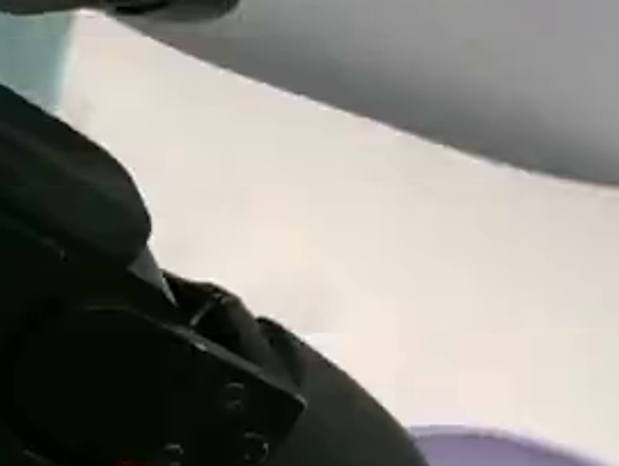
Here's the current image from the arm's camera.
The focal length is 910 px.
depth from camera for the point at (x=168, y=122)
[centimeters] Round it. Reply in plain English. The depth of the point at (x=168, y=122) is 39 centimeters.
How far apart, point to point, are the point at (x=168, y=122) and the point at (x=574, y=336) in centimeters? Round it. Reply in plain English. The distance of the point at (x=168, y=122) from the point at (x=574, y=336) is about 19 centimeters.
Distance between the point at (x=186, y=138) and the point at (x=241, y=191) please
[centimeters] Round it. Reply in plain English. The distance separating the point at (x=186, y=138) and the point at (x=241, y=191) is roughly 4 centimeters.
What's the depth of the point at (x=567, y=320) in this frame in centimeters? Round it. Reply in plain English. Looking through the camera, the point at (x=567, y=320) is about 37 centimeters away.
Quick sanity check: the point at (x=186, y=138) more than 20 centimeters out from the camera? Yes or no? Yes.
depth from camera for the point at (x=241, y=191)
[centimeters] Round it. Reply in plain English. The depth of the point at (x=241, y=191) is 37 centimeters.
The point at (x=574, y=336) — depth in centimeters? Round it. Reply in plain English. The estimated depth of the point at (x=574, y=336) from the camera is 36 centimeters.
